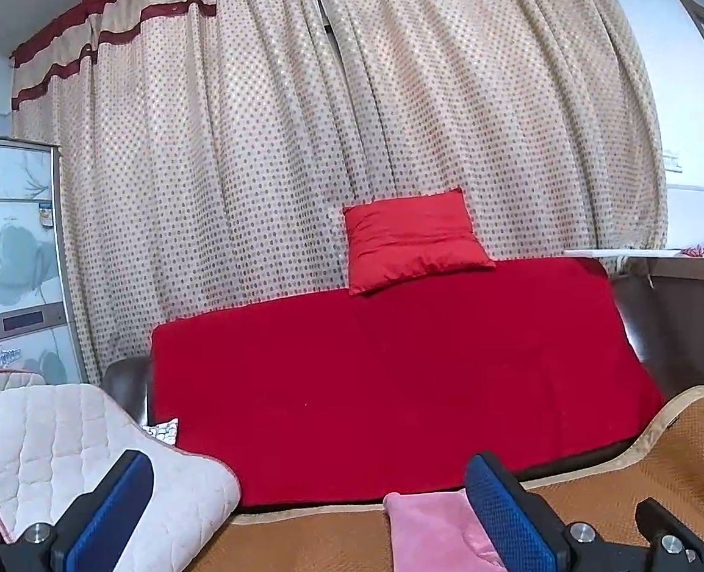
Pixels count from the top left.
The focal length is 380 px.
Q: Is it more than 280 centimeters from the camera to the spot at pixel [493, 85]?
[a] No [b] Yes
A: [a] No
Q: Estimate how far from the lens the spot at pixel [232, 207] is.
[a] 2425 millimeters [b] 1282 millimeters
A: [b] 1282 millimeters
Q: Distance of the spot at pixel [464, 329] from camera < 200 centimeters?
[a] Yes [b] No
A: [a] Yes
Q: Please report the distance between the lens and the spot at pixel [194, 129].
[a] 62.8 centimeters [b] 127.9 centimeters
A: [b] 127.9 centimeters
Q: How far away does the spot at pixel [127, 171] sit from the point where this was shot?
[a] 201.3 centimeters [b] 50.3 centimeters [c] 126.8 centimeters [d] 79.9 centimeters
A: [c] 126.8 centimeters
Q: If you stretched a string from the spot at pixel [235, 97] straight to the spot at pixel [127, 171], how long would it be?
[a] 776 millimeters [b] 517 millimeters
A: [b] 517 millimeters
